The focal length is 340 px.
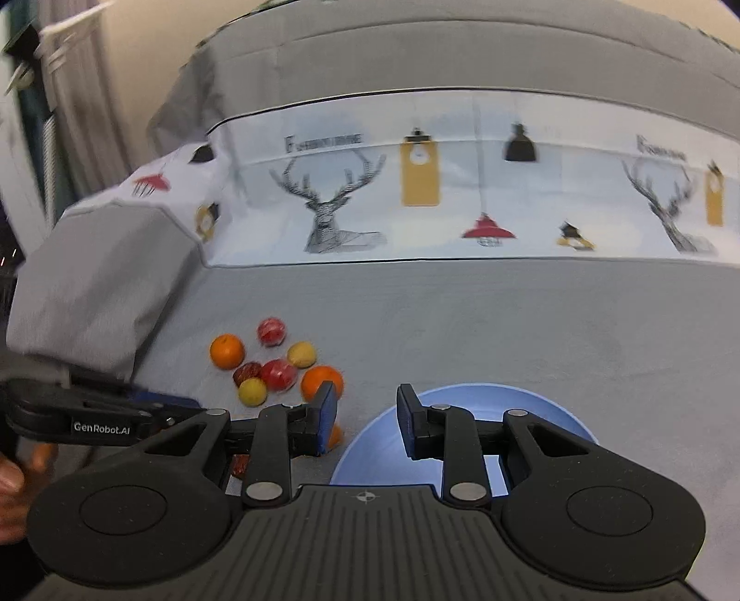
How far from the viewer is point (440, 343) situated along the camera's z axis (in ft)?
1.09

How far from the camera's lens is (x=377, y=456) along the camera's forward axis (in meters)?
0.23

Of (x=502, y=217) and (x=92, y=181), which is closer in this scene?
(x=502, y=217)

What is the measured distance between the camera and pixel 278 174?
55.1 cm

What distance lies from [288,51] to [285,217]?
29.8 centimetres

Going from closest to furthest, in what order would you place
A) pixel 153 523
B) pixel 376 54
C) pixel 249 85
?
pixel 153 523 < pixel 376 54 < pixel 249 85

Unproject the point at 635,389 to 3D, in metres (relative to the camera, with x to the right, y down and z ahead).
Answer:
(0.246, 0.072, 0.241)

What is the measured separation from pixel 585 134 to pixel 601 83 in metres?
0.10

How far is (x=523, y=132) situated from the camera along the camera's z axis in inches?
17.92

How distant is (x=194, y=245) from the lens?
0.46m

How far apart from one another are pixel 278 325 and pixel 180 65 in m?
0.77

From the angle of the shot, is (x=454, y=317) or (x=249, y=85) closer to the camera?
(x=454, y=317)

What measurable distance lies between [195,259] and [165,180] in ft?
0.47

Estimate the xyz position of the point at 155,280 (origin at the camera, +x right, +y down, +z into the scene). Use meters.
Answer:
(-0.268, -0.038, 0.387)

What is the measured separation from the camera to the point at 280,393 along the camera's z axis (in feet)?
1.02

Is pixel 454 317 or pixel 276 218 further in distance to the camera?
pixel 276 218

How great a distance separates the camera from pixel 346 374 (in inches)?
12.53

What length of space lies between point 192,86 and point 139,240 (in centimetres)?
40.2

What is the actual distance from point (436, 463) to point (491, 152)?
1.499ft

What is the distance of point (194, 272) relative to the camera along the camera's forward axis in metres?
0.48

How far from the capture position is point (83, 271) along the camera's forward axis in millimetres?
302

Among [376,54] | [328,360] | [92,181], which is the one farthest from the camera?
[92,181]

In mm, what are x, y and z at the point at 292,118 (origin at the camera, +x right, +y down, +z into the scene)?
(-120, -315, 505)
